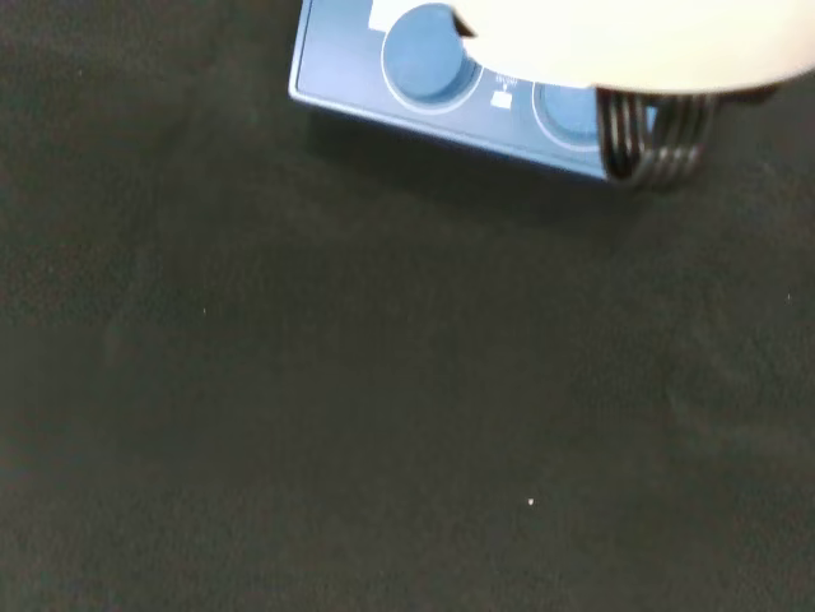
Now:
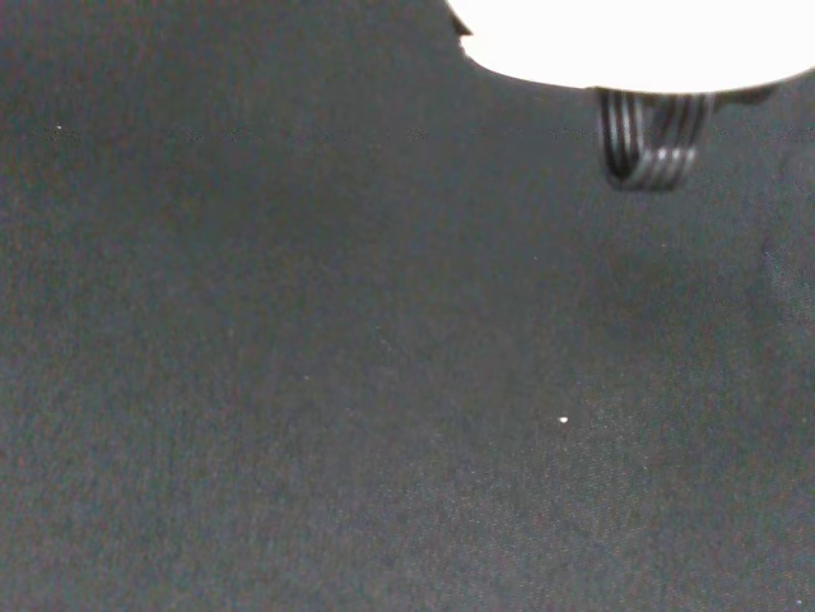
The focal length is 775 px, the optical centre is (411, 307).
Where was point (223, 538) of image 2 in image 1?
[297, 586]
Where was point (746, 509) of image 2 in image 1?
[664, 571]
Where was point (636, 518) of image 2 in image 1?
[584, 576]
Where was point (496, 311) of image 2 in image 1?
[483, 427]
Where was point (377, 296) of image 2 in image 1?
[403, 416]
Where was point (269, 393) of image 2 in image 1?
[330, 483]
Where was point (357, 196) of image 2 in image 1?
[390, 350]
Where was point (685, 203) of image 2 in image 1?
[609, 353]
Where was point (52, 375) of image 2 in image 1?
[191, 471]
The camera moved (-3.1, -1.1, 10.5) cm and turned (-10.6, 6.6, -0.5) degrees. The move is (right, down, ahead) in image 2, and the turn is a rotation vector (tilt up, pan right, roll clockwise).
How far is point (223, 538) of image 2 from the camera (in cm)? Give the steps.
Match in image 1: (297, 586)
Lens distortion: small
Corrected for the turn = (297, 586) rotated by (10.6, -6.6, 0.5) degrees = (210, 436)
Shift in y = 436 - 538 = -102 px
Pixels from centre = 436 - 307 = 129 px
Depth = (focal length × move down - pixels from centre × move ahead) / shift = (775 × (-1.1) - 129 × 10.5) / (-102) = (-852.5 - 1354.5) / (-102) = -2207 / (-102) = 21.6 cm
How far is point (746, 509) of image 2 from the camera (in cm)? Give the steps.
Match in image 1: (664, 571)
Lens distortion: small
Corrected for the turn = (664, 571) rotated by (10.6, -6.6, 0.5) degrees = (558, 415)
Shift in x = 558 - 746 = -188 px
Pixels from centre = 558 - 411 = 147 px
Depth = (focal length × move right - pixels from centre × move ahead) / shift = (775 × (-3.1) - 147 × 10.5) / (-188) = (-2402.5 - 1543.5) / (-188) = -3946 / (-188) = 21.0 cm
